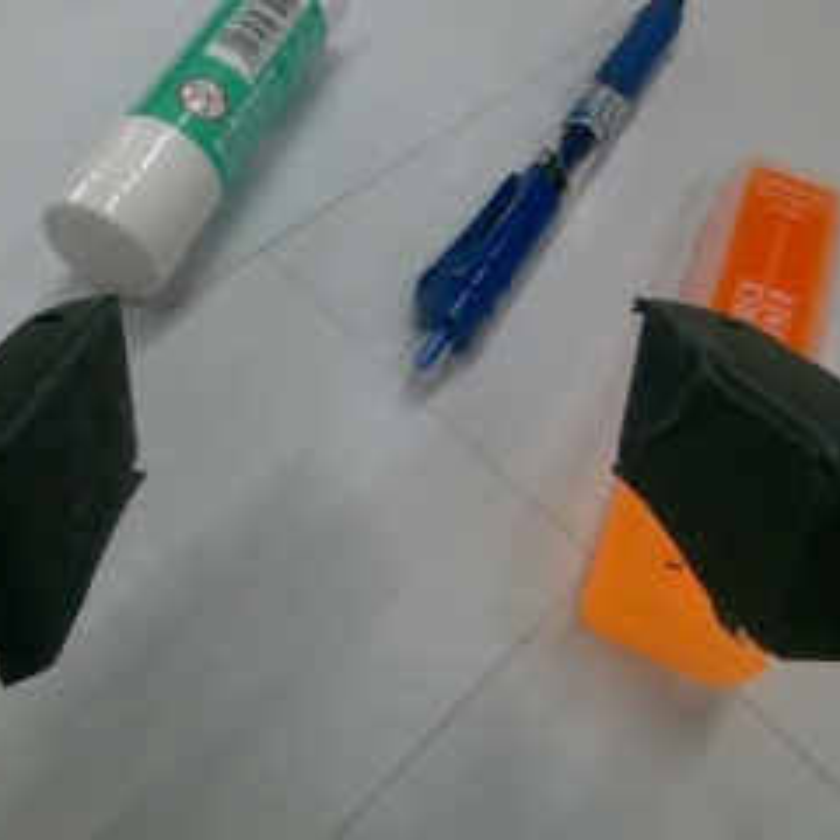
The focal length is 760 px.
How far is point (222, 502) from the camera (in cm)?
13.5
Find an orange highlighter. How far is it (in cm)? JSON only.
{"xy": [764, 260], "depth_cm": 14.8}
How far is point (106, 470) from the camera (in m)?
0.10
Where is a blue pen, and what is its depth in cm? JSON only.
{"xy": [467, 281], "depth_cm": 15.0}
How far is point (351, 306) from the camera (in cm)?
15.8
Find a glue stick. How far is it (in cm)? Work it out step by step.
Location: (131, 215)
Opposite edges: (144, 91), (243, 159)
Span in the image = sqrt((243 - 144)^2 + (159 - 91)^2) = 120 px
Real span: about 2.3 cm
Depth = focal length * real span / span in the image = 760 * 2.3 / 120 = 14.6 cm
